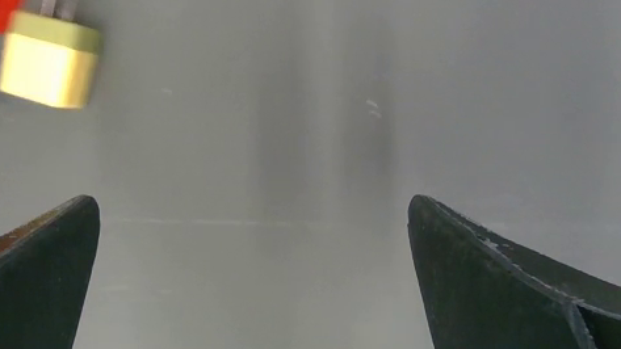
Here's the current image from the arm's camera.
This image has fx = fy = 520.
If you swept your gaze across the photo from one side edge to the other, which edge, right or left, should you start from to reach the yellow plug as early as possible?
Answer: left
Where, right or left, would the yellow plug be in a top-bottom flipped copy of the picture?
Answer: left
